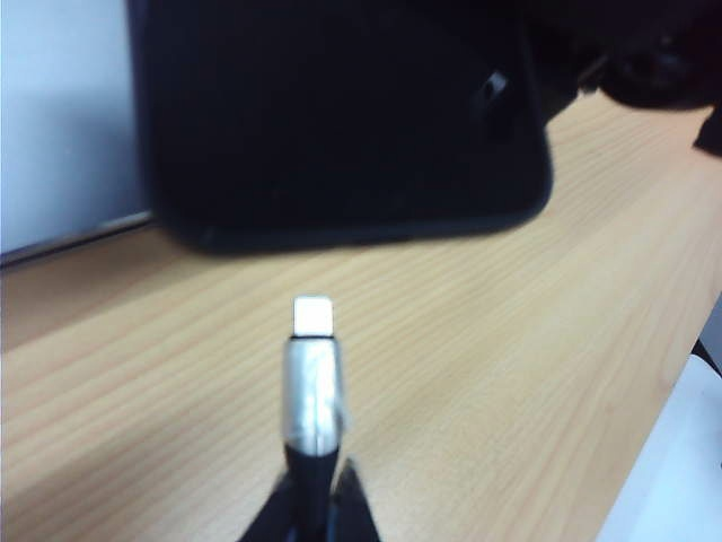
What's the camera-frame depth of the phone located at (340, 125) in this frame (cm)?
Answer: approx. 9 centimetres
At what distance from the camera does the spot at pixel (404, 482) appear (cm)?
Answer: approx. 19 centimetres
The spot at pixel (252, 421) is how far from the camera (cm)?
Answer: approx. 16 centimetres
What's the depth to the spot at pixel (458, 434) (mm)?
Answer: approx. 212 millimetres
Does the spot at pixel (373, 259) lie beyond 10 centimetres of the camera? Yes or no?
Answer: yes
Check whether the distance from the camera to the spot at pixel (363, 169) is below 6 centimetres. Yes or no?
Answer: no
